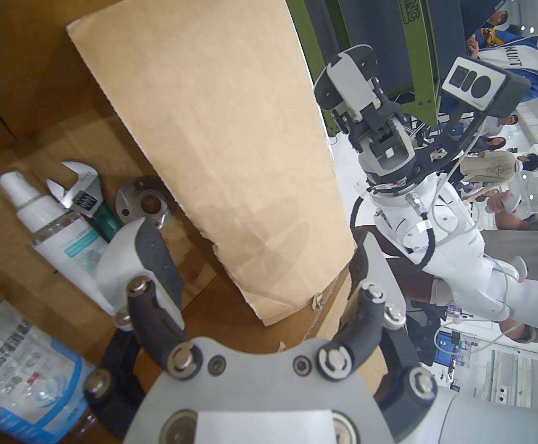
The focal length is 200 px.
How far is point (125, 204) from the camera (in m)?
0.187
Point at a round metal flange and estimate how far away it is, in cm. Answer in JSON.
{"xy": [140, 204], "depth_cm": 19.2}
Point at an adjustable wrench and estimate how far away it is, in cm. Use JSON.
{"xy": [80, 191], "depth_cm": 15.7}
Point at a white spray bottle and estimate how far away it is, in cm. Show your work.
Location: (55, 235)
Endpoints: (44, 258), (83, 217)
Size in the image = √((83 - 44)² + (258 - 217)²) = 57 px
Real size ≈ 4.1 cm
Distance = focal length × real size / size in the image = 200 × 4.1 / 57 = 14.4 cm
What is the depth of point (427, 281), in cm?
75.6
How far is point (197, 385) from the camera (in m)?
0.053
